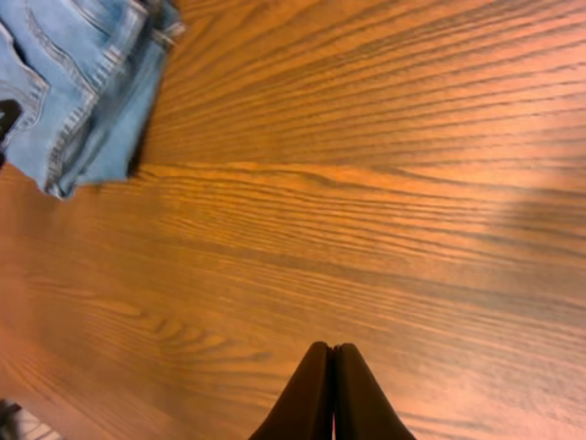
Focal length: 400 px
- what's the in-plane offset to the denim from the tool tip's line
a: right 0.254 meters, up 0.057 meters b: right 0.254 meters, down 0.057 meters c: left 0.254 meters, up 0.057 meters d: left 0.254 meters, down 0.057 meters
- c
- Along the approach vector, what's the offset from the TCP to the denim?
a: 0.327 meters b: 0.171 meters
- a
